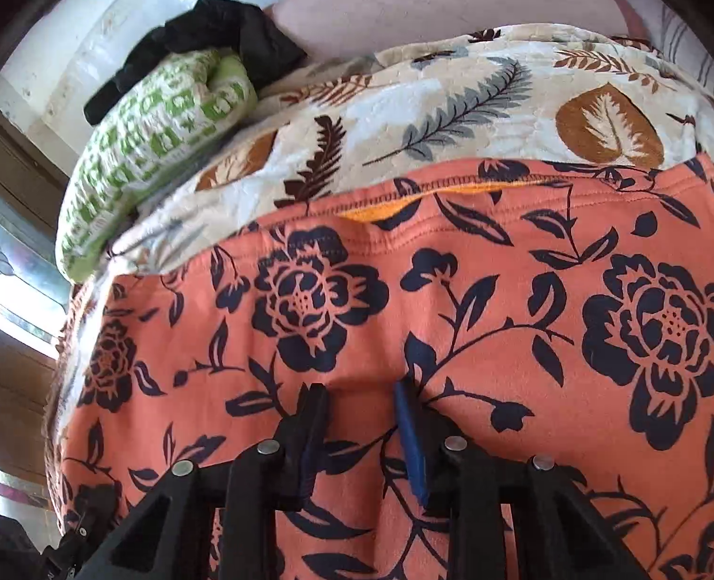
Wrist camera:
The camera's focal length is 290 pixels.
Which one is more in the foreground, the spot at 546,192 or the spot at 223,82? Answer in JSON.
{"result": "spot at 546,192"}
Answer this for the image: the spot at 165,281 closer to the camera than the spot at 147,465? Answer in JSON.
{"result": false}
the spot at 531,124 vs the spot at 370,100, which is further away
Answer in JSON.
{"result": "spot at 370,100"}
Give the 3D distance separating the spot at 546,192 and the spot at 531,124. Use cm. Answer in JSON.
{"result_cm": 11.2}
What's the depth to the spot at 415,369 in cm? Answer in JSON.
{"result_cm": 9.7}
